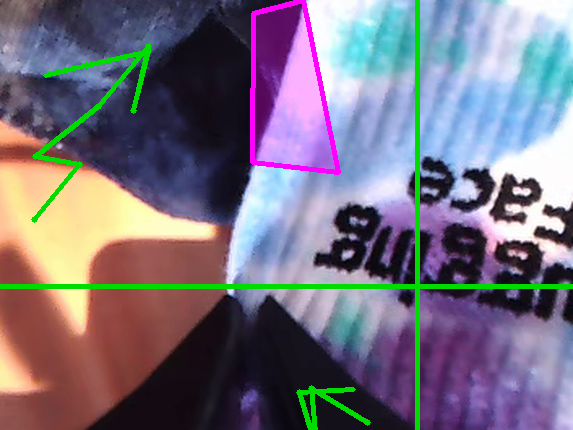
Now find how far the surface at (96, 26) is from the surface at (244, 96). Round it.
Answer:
A straight line from the surface at (244, 96) to the surface at (96, 26) would be 3 centimeters long.
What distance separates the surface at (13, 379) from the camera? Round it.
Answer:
In this image, the depth of the surface at (13, 379) is roughly 15 centimeters.
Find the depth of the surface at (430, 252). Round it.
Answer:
Relative to the camera, the surface at (430, 252) sits at a depth of 12 centimeters.
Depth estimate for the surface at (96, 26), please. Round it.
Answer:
The camera depth at the surface at (96, 26) is 13 centimeters.
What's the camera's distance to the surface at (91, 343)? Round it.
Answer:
The estimated depth of the surface at (91, 343) from the camera is 14 centimeters.
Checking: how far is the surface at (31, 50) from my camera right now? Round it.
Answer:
From the viewpoint of this photo, the surface at (31, 50) is 13 centimeters away.
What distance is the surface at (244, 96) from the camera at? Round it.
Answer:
The surface at (244, 96) sits 14 centimeters from the camera.
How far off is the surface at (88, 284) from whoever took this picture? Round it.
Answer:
From where the picture was taken, the surface at (88, 284) is about 14 centimeters away.
